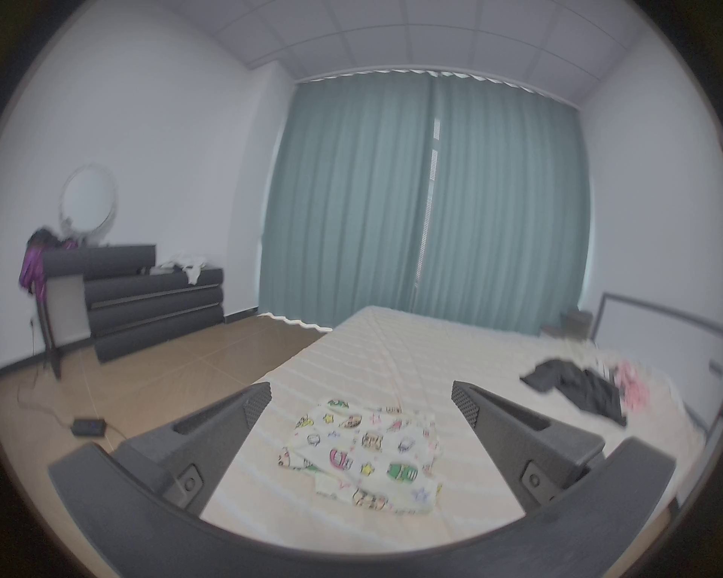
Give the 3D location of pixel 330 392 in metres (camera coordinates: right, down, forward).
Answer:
(-0.088, 0.292, 0.509)

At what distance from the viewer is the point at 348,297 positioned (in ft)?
6.123

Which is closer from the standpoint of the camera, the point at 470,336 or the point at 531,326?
the point at 470,336

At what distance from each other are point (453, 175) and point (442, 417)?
1754 mm

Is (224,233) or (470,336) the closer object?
(470,336)

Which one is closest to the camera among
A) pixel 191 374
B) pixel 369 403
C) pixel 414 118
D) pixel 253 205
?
pixel 369 403

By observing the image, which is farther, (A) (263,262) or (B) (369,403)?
(A) (263,262)

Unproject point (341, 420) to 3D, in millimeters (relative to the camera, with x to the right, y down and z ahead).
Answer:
(-45, 292, 383)

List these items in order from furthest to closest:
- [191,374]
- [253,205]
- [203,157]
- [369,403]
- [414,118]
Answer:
[253,205]
[414,118]
[203,157]
[191,374]
[369,403]

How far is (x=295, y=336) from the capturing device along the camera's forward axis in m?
1.788

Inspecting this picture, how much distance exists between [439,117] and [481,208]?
96.3 centimetres

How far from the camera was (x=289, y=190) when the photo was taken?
1.854 meters

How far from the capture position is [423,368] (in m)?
0.698

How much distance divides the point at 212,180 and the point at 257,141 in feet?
2.099

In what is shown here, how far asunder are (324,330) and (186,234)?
1.600 metres

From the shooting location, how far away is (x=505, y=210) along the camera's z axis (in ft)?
4.494

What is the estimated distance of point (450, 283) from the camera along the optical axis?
1.583 m

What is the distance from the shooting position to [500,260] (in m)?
1.441

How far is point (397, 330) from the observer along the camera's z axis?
3.505 feet

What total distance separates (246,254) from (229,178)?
798mm

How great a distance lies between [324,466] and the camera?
0.262m

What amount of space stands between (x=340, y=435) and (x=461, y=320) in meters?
1.562

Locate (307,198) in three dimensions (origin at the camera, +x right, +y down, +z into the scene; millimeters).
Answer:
(-541, -923, 1821)
